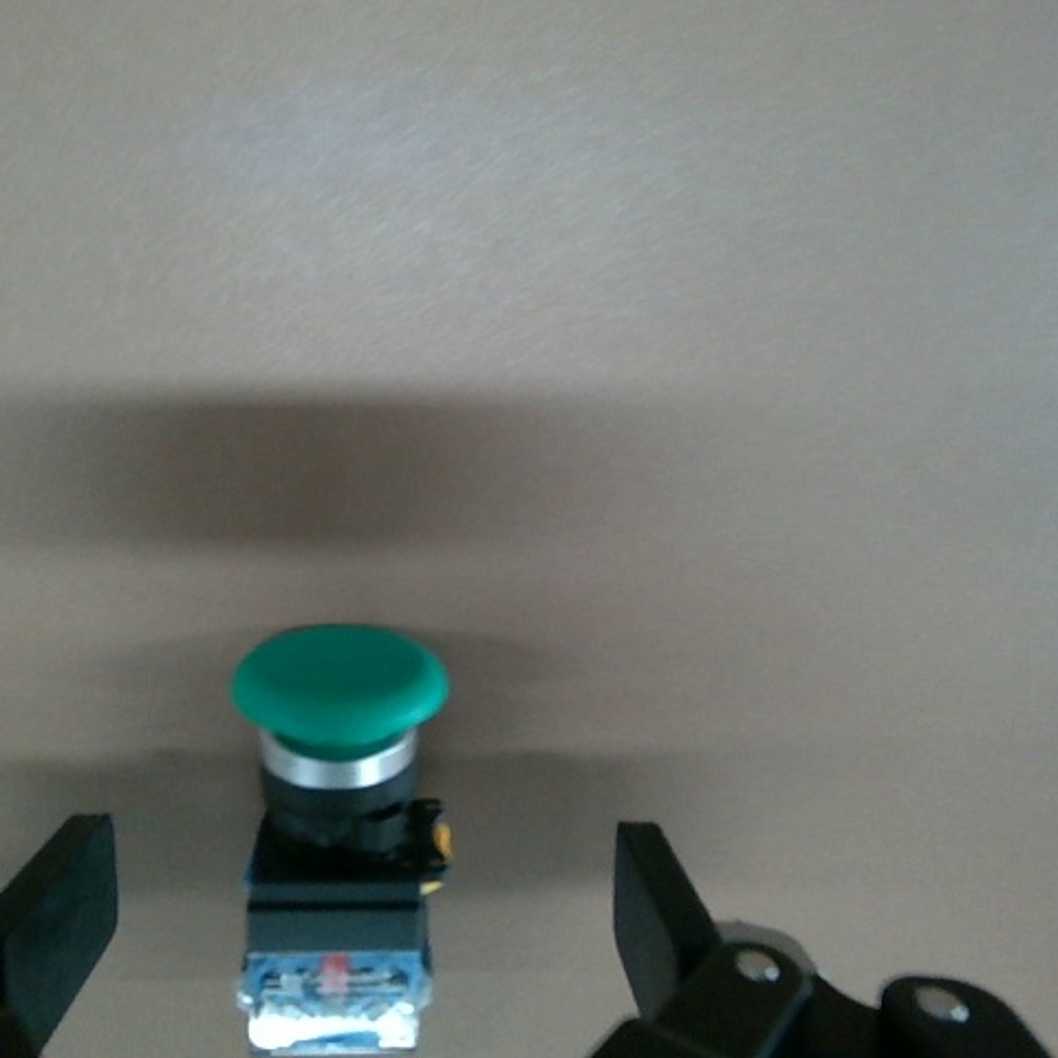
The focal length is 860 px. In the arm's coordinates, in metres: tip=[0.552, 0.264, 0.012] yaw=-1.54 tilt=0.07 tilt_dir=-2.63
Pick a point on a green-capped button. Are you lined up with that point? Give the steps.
Green-capped button: pixel (342, 818)
Spot straight below the gripper: (372, 842)
Offset right in the image ≈ -0.005 m
Offset up in the image ≈ 0.011 m
Image right, in the arm's axes = (cos(yaw), sin(yaw)) = (cos(-1.54), sin(-1.54)) = (0.031, -1.000)
Image up, in the arm's axes = (-sin(yaw), cos(yaw)) = (1.000, 0.031)
Move = offset right × image right + offset up × image up = -0.005 × (0.031, -1.000) + 0.011 × (1.000, 0.031) = (0.011, 0.005) m
Goal = tip + move = (0.552, 0.264) + (0.011, 0.005) = (0.563, 0.269) m
Distance to move = √(0.011² + 0.005²) = 0.012 m
Lined up (within 0.02 m)? 0.012 < 0.02, so yes
